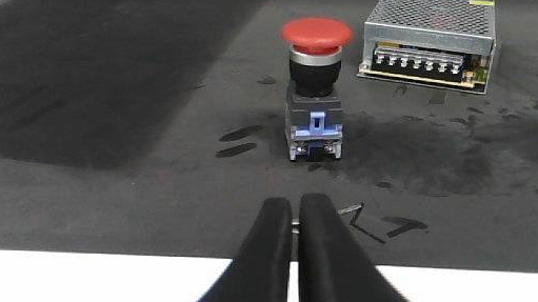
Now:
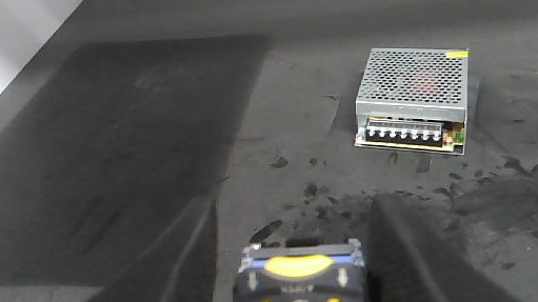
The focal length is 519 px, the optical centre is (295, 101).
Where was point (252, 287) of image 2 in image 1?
on the gripper
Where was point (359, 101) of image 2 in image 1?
[368, 23]
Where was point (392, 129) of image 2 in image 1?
[403, 58]
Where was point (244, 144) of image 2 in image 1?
[228, 63]
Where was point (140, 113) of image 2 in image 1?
[114, 29]
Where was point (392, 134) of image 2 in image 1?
[403, 63]
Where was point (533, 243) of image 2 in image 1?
out of view
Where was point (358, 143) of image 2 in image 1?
[362, 73]
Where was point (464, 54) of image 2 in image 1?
[490, 3]
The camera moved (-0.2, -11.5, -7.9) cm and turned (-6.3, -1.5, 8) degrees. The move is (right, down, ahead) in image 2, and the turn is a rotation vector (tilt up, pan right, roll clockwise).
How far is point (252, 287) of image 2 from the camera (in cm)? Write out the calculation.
Match in image 1: it moves with the camera, so can't triangulate
Depth ~ 8.0 cm
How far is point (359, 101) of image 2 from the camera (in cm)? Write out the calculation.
Match in image 1: (368, 23)
Lens distortion: small
Corrected for the turn = (368, 23) rotated by (6.3, 1.5, -8) degrees = (368, -48)
Disparity in y = -48 - 101 = -149 px
Pixels from centre = -48 - 101 = -149 px
Depth = (focal length * move down - pixels from centre * move ahead) / disparity = (519 * (-11.5) - (-149) * (-7.9)) / (-149) = (-5968.5 - 1177.1) / (-149) = -7145.6 / (-149) = 48.0 cm
